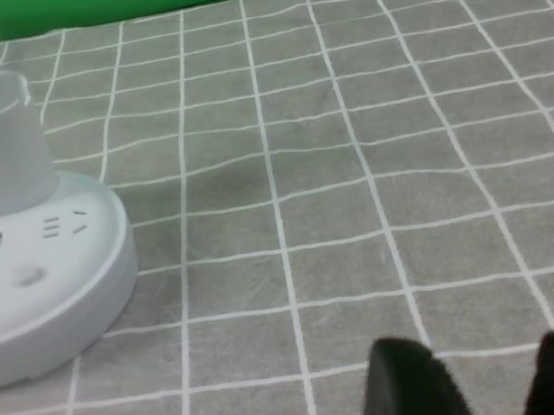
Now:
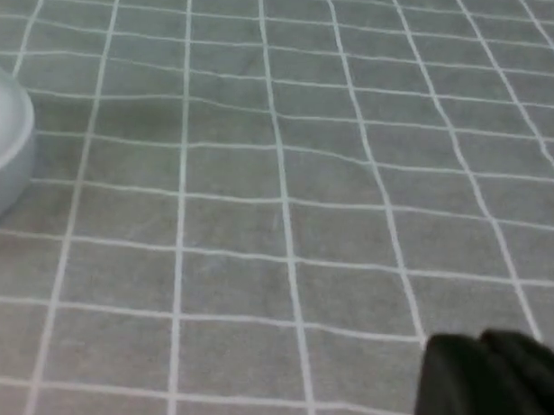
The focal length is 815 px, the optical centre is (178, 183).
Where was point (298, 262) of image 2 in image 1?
[416, 291]
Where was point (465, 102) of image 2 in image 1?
[552, 77]
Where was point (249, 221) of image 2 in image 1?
[356, 261]
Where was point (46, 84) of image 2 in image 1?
[133, 175]
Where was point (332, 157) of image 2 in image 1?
[426, 172]
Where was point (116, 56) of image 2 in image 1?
[192, 130]
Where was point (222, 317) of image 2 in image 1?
[351, 366]
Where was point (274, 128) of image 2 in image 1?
[360, 159]
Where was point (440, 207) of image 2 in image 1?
[550, 196]
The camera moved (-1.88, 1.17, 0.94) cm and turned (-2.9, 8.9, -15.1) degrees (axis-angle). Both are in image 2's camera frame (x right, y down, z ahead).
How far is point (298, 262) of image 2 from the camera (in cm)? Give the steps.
Match in image 1: (416, 291)
Lens distortion: small
Without the rotation = (416, 291) rotated by (2.9, -8.9, 15.1) degrees = (254, 287)
Shift in x = 254 - 298 = -44 px
Pixels from centre = 254 - 178 = 76 px
Depth = (focal length * move right - pixels from centre * move ahead) / shift = (815 * (-1.88) - 76 * 0.94) / (-44) = (-1532.2 - 71.44) / (-44) = -1603.64 / (-44) = 36.4 cm
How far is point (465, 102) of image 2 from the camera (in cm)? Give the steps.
Match in image 1: (552, 77)
Lens distortion: small
Without the rotation = (552, 77) rotated by (2.9, -8.9, 15.1) degrees = (429, 123)
Shift in x = 429 - 465 = -36 px
Pixels from centre = 429 - 178 = 251 px
Depth = (focal length * move right - pixels from centre * move ahead) / shift = (815 * (-1.88) - 251 * 0.94) / (-36) = (-1532.2 - 235.94) / (-36) = -1768.14 / (-36) = 49.1 cm
